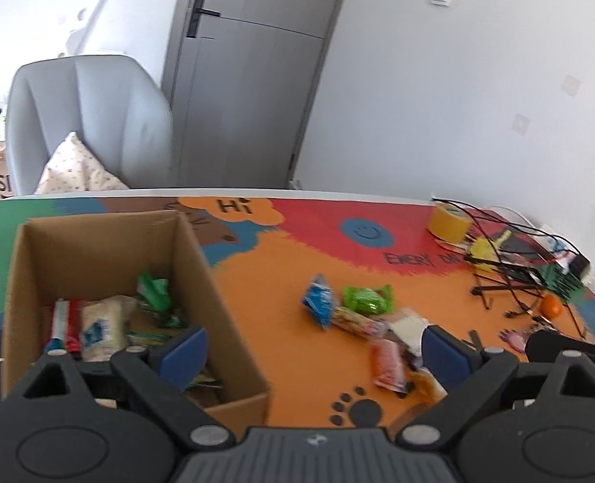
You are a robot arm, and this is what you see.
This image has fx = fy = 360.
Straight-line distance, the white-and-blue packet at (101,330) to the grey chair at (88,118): 29.6 inches.
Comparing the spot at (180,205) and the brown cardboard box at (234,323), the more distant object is the spot at (180,205).
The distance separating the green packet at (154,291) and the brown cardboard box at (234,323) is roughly 4.4 inches.
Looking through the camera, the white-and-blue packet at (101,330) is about 10.0 inches away.
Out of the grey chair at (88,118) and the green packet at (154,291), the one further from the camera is the grey chair.
